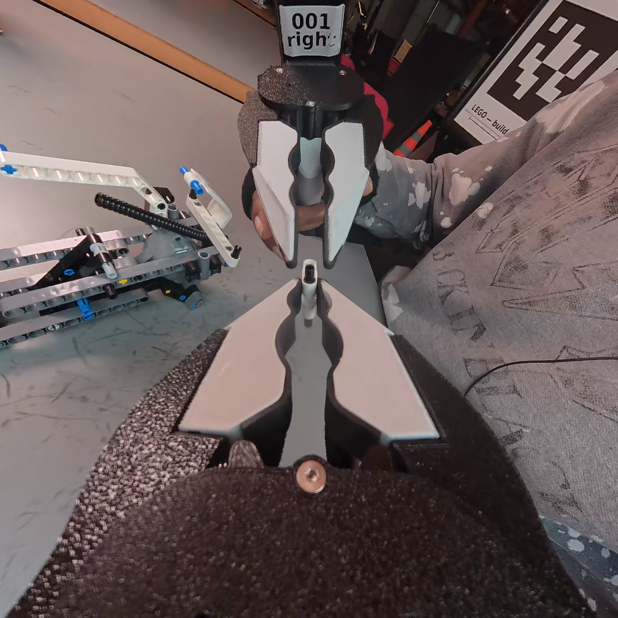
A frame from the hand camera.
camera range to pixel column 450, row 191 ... 32.1 centimetres
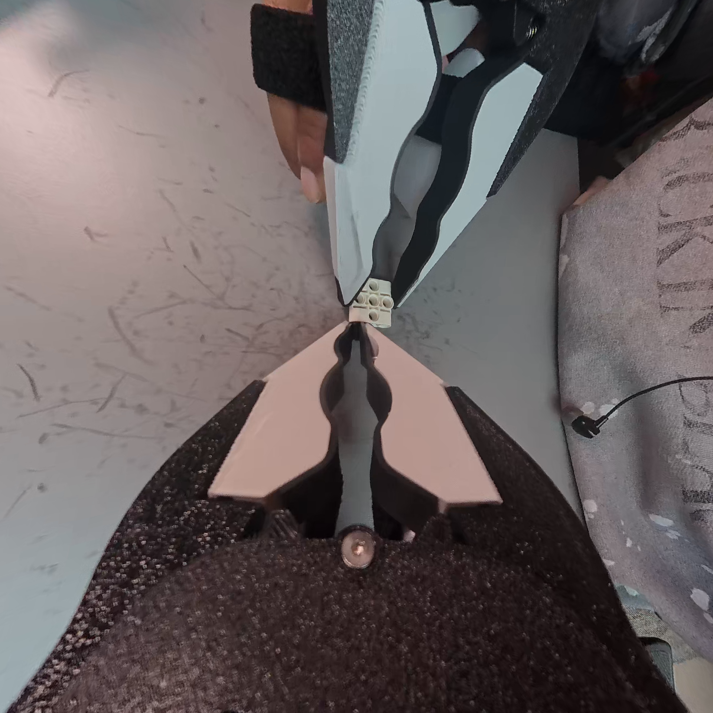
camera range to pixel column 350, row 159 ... 9.9 centimetres
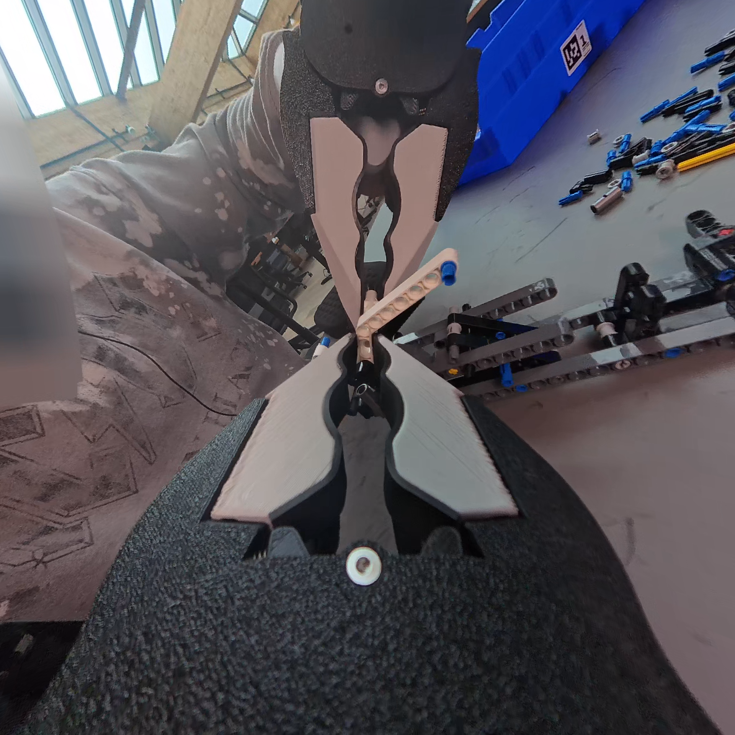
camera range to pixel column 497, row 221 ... 30.0 centimetres
